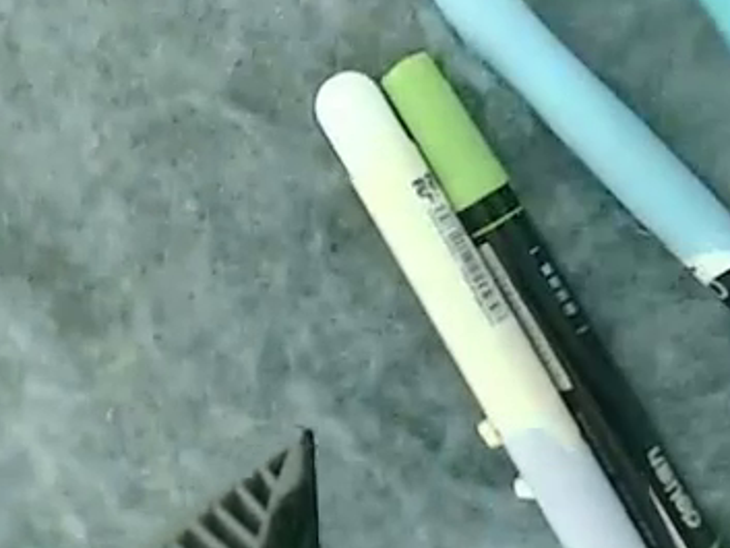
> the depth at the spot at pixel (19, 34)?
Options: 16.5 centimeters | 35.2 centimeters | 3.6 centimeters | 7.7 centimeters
16.5 centimeters
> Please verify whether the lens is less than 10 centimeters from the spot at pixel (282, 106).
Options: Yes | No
No
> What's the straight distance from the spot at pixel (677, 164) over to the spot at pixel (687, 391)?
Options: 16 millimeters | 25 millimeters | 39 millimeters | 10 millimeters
39 millimeters
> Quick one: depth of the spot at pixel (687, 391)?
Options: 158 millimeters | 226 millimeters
158 millimeters
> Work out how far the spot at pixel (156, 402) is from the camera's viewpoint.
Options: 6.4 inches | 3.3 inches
6.4 inches
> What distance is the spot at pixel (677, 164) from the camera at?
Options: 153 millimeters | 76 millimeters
153 millimeters
